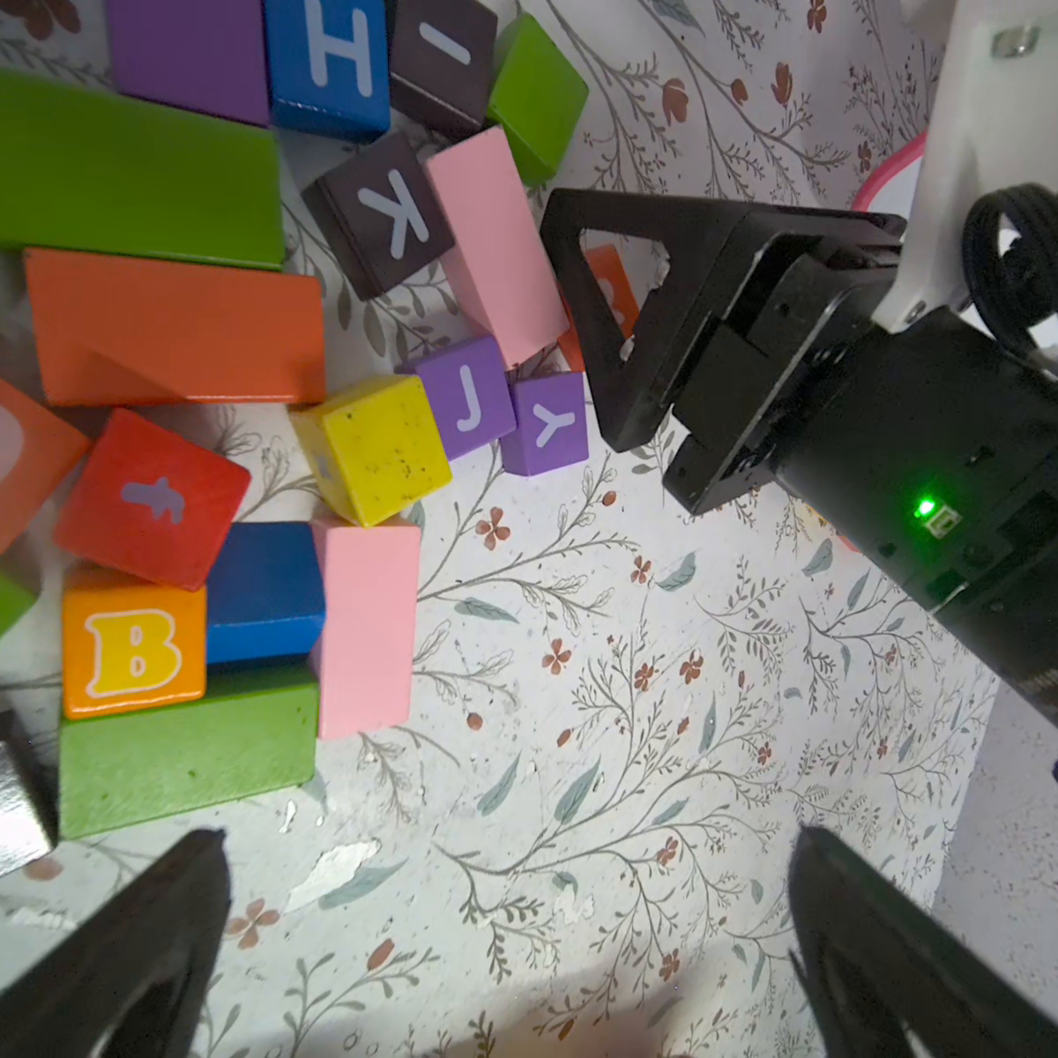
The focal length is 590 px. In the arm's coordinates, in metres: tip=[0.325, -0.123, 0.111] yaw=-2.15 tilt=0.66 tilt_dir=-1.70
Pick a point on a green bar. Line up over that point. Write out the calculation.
Green bar: at (226, 747)
Where the gripper would land: (333, 654)
Offset right in the picture: about -0.030 m
Offset up in the picture: about -0.016 m
Picture right, in the arm's axes = (cos(yaw), sin(yaw)) = (cos(-2.15), sin(-2.15)) = (-0.547, -0.837)
Picture up, in the arm's axes = (-sin(yaw), cos(yaw)) = (0.837, -0.547)
Move = offset right * picture right + offset up * picture up = -0.030 * (-0.547, -0.837) + (-0.016) * (0.837, -0.547) = (0.003, 0.034) m
Goal = tip + move = (0.325, -0.123) + (0.003, 0.034) = (0.328, -0.089) m
Distance to move = sqrt(0.003^2 + 0.034^2) = 0.034 m
Already lined up (within 0.02 m)? 0.034 >= 0.02, so no
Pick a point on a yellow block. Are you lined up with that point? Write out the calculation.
Yellow block: at (367, 435)
Where the gripper would land: (333, 654)
Offset right in the picture: about 0.007 m
Offset up in the picture: about 0.060 m
Picture right, in the arm's axes = (cos(yaw), sin(yaw)) = (cos(-2.15), sin(-2.15)) = (-0.547, -0.837)
Picture up, in the arm's axes = (-sin(yaw), cos(yaw)) = (0.837, -0.547)
Move = offset right * picture right + offset up * picture up = 0.007 * (-0.547, -0.837) + 0.060 * (0.837, -0.547) = (0.046, -0.039) m
Goal = tip + move = (0.325, -0.123) + (0.046, -0.039) = (0.371, -0.162) m
Distance to move = sqrt(0.046^2 + (-0.039)^2) = 0.060 m
Lined up (within 0.02 m)? 0.060 >= 0.02, so no
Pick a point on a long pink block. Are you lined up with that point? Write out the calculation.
Long pink block: at (496, 266)
Where the gripper would land: (333, 654)
Offset right in the picture: about 0.056 m
Offset up in the picture: about 0.105 m
Picture right, in the arm's axes = (cos(yaw), sin(yaw)) = (cos(-2.15), sin(-2.15)) = (-0.547, -0.837)
Picture up, in the arm's axes = (-sin(yaw), cos(yaw)) = (0.837, -0.547)
Move = offset right * picture right + offset up * picture up = 0.056 * (-0.547, -0.837) + 0.105 * (0.837, -0.547) = (0.057, -0.104) m
Goal = tip + move = (0.325, -0.123) + (0.057, -0.104) = (0.382, -0.227) m
Distance to move = sqrt(0.057^2 + (-0.104)^2) = 0.119 m
Lined up (within 0.02 m)? 0.119 >= 0.02, so no
